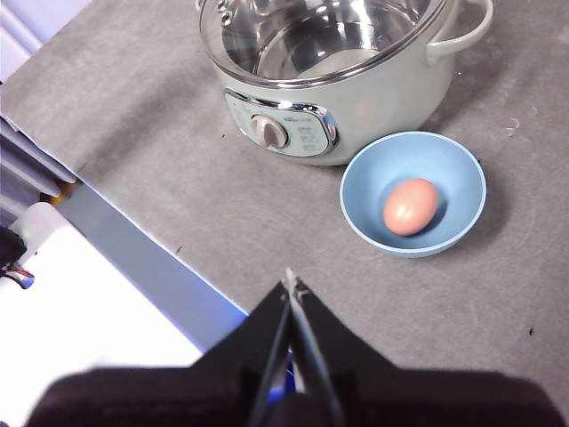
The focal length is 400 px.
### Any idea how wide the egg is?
5.7 centimeters

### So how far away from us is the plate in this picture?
35.7 centimeters

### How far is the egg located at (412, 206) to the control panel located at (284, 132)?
13.5 centimeters

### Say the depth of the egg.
35.6 centimeters

